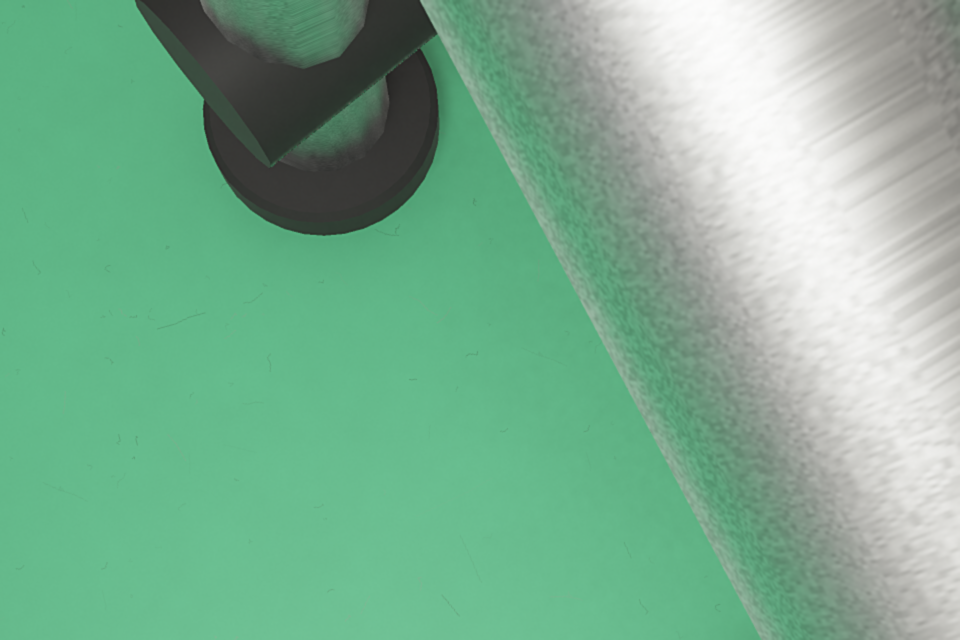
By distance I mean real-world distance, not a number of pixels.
- range point (359, 82) to point (335, 160): 0.114 metres
- point (578, 146) distance from lens: 0.203 metres
- farthest of point (327, 233) and point (255, 35): point (327, 233)
- line length point (578, 146) to point (84, 239): 0.670 metres
- farther item, point (335, 160) vs point (359, 82): point (335, 160)
